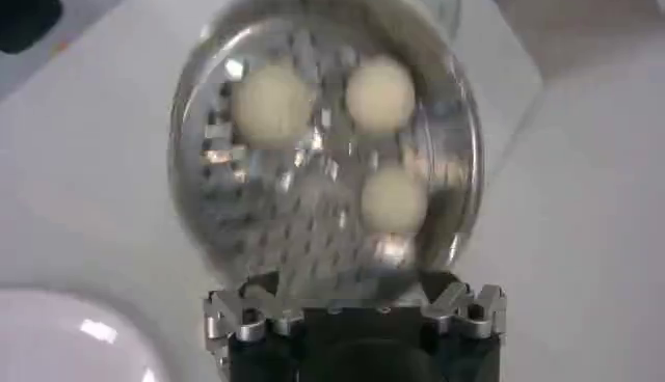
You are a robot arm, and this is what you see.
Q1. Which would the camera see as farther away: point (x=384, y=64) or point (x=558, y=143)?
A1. Point (x=558, y=143).

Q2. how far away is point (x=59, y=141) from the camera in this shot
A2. 38.0 cm.

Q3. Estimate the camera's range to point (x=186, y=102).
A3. 28.6 cm.

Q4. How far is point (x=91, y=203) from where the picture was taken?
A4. 39.2 cm.

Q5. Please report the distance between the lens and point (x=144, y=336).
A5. 40.6 cm.

